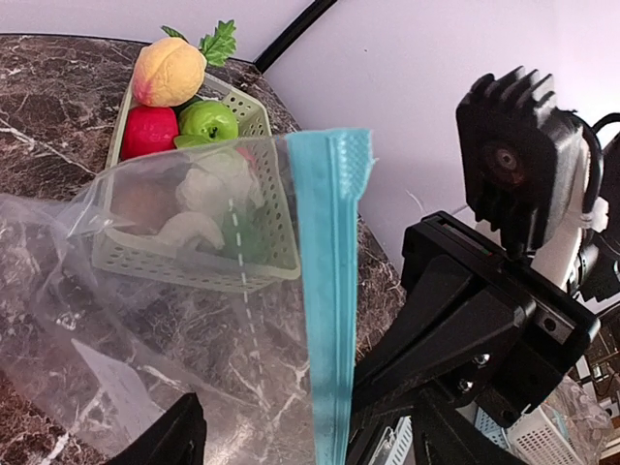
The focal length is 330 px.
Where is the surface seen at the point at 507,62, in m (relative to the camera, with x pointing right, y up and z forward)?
(0.438, 0.365, 0.550)

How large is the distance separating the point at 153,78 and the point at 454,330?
0.325 meters

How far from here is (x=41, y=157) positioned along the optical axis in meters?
0.270

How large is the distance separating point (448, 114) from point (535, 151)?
680 millimetres

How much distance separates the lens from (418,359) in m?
0.105

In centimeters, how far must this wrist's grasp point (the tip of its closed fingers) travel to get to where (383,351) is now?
3.5

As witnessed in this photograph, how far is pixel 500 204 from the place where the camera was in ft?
0.318

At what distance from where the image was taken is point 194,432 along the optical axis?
8.0 centimetres

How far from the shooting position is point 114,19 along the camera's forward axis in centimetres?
42.2

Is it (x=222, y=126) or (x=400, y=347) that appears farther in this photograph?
(x=222, y=126)

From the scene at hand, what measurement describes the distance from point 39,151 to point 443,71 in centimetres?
74.4

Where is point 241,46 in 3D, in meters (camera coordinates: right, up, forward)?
(-0.147, 0.459, 0.717)

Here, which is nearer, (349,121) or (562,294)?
(562,294)

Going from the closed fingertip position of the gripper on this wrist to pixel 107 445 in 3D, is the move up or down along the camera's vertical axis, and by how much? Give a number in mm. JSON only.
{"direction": "down", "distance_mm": 116}

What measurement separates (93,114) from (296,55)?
0.603 m

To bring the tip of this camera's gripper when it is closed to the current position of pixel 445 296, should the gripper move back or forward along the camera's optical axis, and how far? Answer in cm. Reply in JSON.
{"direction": "forward", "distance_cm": 2.4}

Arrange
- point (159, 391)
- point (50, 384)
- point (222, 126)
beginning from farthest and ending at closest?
point (222, 126) > point (159, 391) > point (50, 384)

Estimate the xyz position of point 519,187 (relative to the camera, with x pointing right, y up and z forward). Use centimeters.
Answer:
(6.5, 1.4, 8.4)

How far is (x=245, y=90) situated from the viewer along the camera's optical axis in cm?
65.7

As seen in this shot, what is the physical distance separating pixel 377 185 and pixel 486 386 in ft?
2.234

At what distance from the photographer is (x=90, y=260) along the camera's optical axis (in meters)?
0.270

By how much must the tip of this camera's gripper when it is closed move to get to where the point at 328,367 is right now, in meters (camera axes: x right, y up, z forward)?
(0.006, 0.013, 0.003)

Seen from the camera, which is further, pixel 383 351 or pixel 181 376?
pixel 181 376

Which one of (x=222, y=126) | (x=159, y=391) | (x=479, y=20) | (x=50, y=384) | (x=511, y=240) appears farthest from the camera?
(x=479, y=20)

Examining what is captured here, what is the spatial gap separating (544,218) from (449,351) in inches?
2.15

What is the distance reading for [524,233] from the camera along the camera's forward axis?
94 mm

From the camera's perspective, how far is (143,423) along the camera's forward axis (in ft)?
0.756
